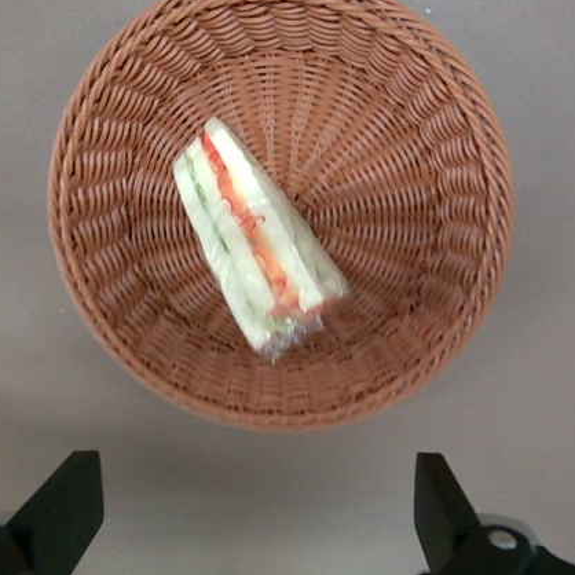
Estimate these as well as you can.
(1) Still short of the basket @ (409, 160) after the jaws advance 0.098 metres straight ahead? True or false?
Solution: True
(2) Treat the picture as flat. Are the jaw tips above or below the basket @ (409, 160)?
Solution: Below
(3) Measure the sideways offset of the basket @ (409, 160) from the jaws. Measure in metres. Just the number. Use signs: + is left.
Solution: -0.09
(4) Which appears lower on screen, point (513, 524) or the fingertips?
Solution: Point (513, 524)
